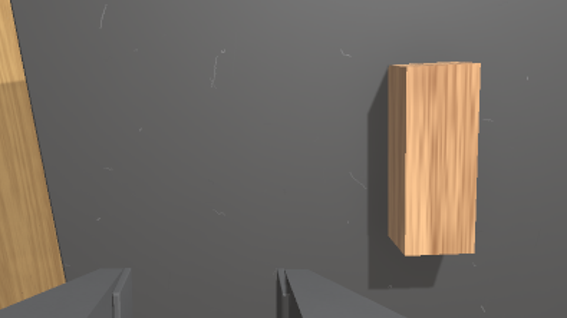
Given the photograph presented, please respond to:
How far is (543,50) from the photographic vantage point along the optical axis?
1.381 ft

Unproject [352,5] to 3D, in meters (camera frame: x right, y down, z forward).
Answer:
(0.051, -0.117, 0.399)

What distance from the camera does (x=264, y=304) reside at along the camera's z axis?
443 millimetres

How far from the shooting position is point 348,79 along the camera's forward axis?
41.1 cm

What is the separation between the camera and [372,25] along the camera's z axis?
0.404 metres

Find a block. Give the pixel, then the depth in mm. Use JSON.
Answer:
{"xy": [432, 156], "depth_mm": 386}

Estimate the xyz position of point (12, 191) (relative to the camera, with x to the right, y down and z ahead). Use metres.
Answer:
(-0.567, 0.069, 1.034)

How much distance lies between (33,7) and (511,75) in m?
0.371

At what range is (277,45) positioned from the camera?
0.400 m

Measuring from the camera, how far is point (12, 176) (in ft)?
3.371

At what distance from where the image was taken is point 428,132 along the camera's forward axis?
0.382m

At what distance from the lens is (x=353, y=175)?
0.427m

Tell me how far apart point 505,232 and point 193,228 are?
0.253m

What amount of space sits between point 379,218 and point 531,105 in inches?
5.70
